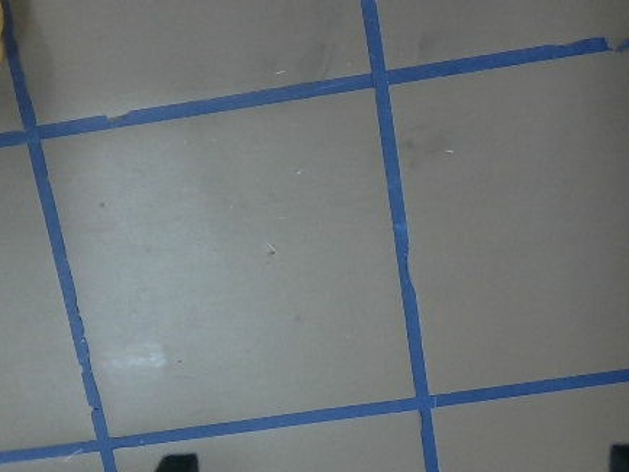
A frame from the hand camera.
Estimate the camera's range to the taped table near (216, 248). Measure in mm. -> 486 millimetres or so.
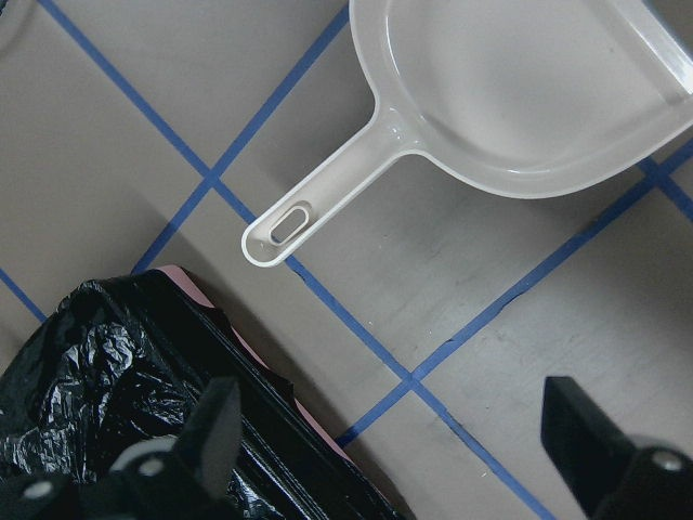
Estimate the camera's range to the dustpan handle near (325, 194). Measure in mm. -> 319 millimetres or so.
